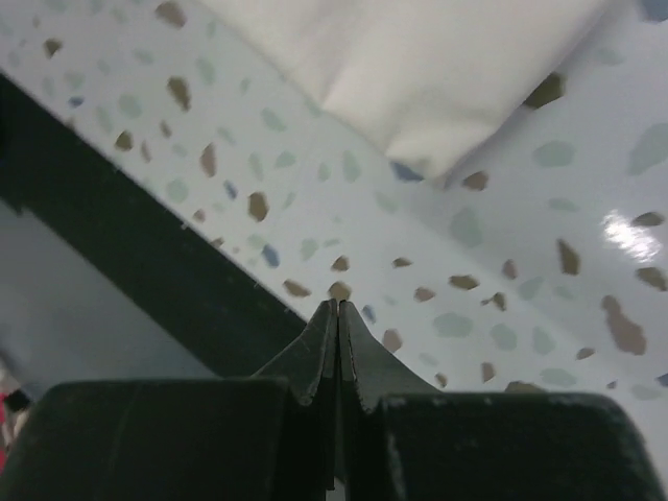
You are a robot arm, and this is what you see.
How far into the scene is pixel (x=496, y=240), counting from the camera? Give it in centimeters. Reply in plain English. The distance from the camera to pixel (x=496, y=240) is 18.5cm.
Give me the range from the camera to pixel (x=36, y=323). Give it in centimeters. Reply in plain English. Along the camera's viewing axis, pixel (x=36, y=323) is 46.5cm out.
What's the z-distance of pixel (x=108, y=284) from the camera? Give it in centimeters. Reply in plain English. The distance from the camera to pixel (x=108, y=284) is 35.3cm.
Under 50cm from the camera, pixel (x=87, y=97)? yes
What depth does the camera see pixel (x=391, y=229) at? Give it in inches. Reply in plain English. Relative to the camera, pixel (x=391, y=229) sits at a depth of 8.1in.
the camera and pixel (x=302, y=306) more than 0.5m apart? no
